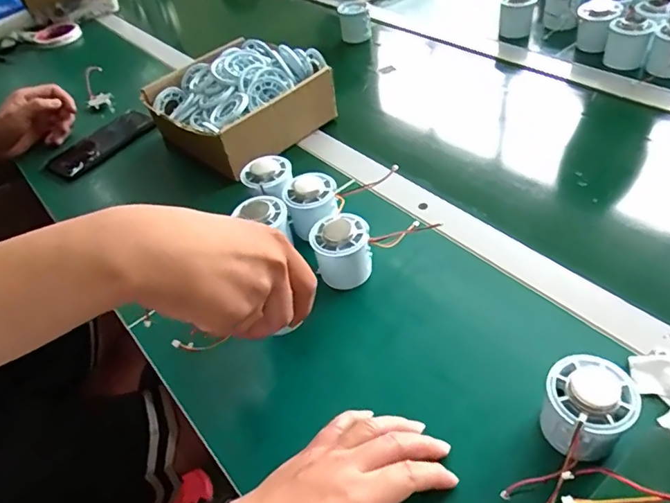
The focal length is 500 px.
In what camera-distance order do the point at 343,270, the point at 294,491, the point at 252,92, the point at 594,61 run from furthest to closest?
the point at 594,61
the point at 252,92
the point at 343,270
the point at 294,491

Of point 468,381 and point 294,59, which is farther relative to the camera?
point 294,59

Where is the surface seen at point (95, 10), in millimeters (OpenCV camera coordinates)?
(-552, -556, 1162)

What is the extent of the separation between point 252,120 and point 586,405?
1.512ft

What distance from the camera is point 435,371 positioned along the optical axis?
0.407 meters

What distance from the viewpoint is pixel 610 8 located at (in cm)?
72.2

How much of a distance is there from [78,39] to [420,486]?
1288 mm

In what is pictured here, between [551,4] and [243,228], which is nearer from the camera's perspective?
[243,228]

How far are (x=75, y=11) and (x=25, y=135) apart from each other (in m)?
0.598

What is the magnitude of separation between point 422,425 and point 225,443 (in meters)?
0.191

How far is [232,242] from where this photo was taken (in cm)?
31.6

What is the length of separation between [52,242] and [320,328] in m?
0.249

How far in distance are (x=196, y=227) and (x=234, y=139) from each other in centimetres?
30.5

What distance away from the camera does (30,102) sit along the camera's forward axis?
720mm

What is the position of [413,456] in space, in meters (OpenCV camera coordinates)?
(0.053, 0.137, 0.333)

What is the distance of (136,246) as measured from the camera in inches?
11.28

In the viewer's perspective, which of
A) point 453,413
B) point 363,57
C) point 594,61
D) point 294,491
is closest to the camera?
point 294,491

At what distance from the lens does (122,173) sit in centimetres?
73.0

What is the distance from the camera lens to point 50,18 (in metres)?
1.286

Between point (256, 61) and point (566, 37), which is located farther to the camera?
point (566, 37)

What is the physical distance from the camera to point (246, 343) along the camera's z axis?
1.543ft

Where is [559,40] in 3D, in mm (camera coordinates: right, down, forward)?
(370, -347, 818)

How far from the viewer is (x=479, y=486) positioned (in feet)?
1.104
